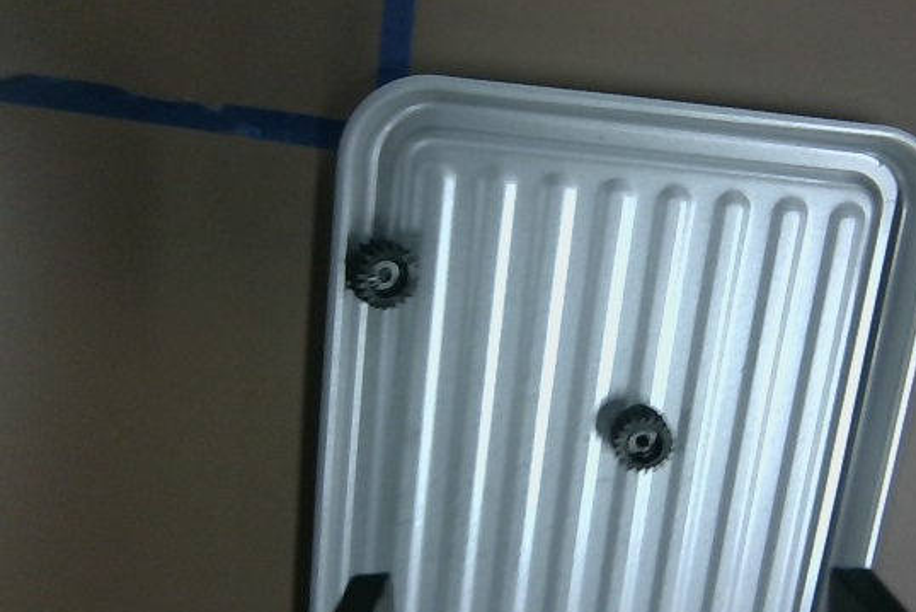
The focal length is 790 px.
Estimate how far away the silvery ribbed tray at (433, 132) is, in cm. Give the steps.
Actual size ~ 20.3 cm
Edge pixels: (324, 392), (902, 432)
Size in the image = sqrt((902 - 324)**2 + (432 - 392)**2) = 579 px
Depth = focal length * actual size / size in the image = 790 * 20.3 / 579 = 27.7 cm
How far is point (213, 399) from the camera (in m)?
0.276
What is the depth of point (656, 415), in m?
0.278
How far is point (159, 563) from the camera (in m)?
0.289
